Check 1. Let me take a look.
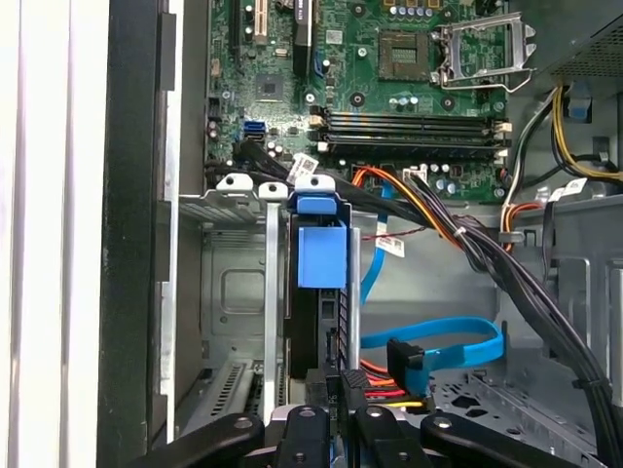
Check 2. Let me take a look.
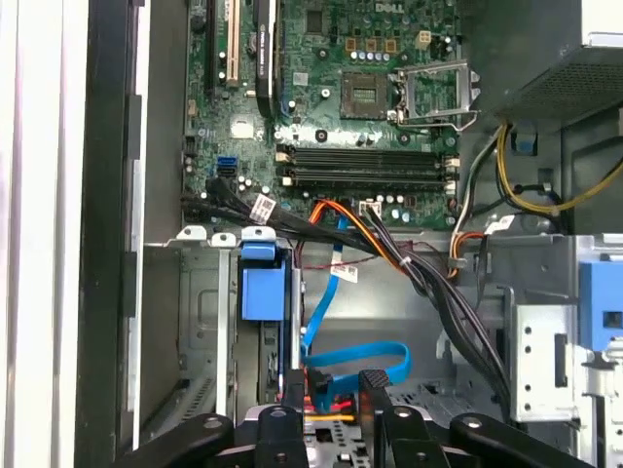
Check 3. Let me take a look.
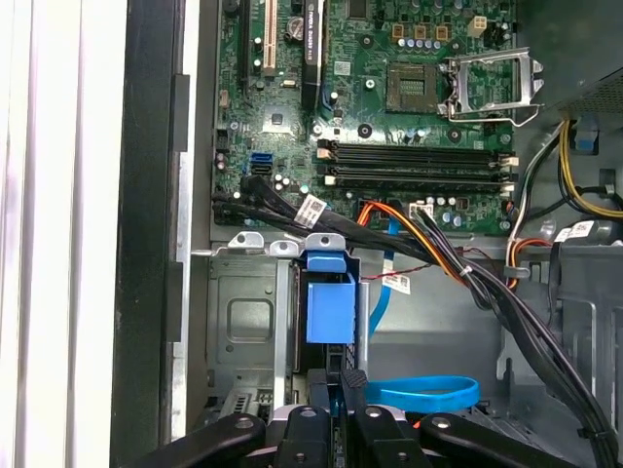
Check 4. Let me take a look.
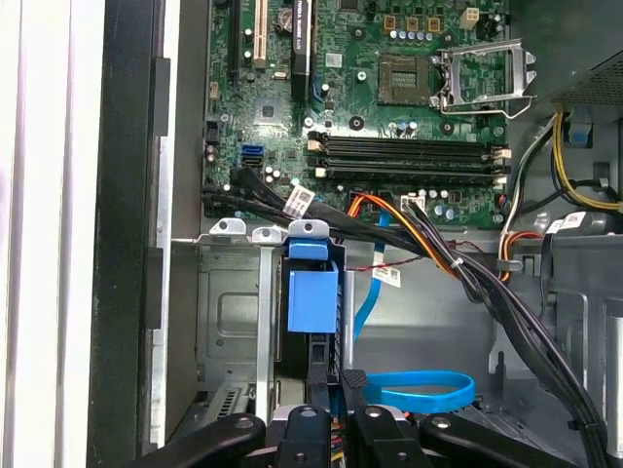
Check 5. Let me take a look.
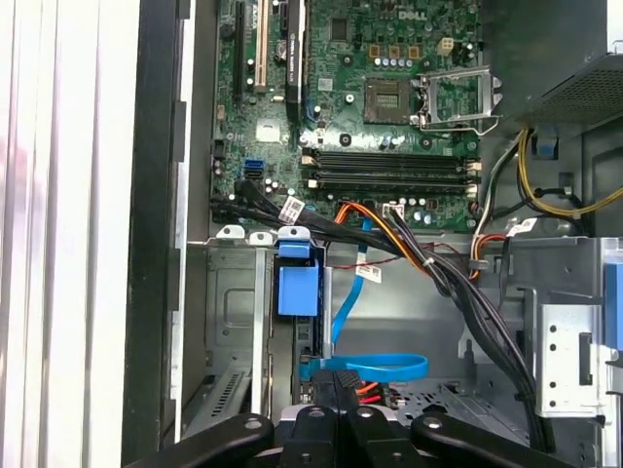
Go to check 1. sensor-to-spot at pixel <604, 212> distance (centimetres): 22
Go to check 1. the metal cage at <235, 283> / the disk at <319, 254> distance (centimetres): 17
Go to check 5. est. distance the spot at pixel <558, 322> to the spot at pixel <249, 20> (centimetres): 34
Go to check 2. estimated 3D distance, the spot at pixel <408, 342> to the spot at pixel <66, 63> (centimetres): 41
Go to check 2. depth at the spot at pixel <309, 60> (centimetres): 35
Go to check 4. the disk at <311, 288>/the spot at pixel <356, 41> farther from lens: spot at pixel <356, 41>
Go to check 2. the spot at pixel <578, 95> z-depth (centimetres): 28
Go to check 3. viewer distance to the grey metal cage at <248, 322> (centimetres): 32
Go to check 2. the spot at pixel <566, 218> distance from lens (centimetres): 35
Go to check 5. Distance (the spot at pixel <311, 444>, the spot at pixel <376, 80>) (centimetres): 33
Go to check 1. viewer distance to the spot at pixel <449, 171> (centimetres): 31
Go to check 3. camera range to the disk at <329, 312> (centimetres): 17
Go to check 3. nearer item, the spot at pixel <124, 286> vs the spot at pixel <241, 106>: spot at pixel <124, 286>
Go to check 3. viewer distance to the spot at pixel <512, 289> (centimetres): 29
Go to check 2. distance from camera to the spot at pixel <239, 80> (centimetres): 34
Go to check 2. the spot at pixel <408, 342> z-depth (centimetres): 36
